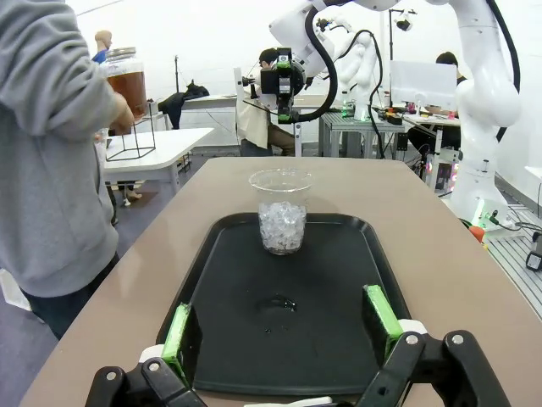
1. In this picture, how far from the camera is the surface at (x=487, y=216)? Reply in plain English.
The distance from the camera to the surface at (x=487, y=216) comes out to 2.2 feet.
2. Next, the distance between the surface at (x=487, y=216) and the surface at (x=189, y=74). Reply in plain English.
Measured point to point, the surface at (x=487, y=216) and the surface at (x=189, y=74) are 12.2 feet apart.
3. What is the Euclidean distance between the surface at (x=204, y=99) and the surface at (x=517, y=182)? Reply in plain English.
In the real scene, the surface at (x=204, y=99) and the surface at (x=517, y=182) are separated by 11.0 feet, point to point.
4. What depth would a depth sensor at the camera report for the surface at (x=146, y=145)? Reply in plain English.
The range from the camera to the surface at (x=146, y=145) is 3.6 feet.
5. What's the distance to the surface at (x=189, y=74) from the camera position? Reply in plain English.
The surface at (x=189, y=74) has a depth from the camera of 11.6 feet.
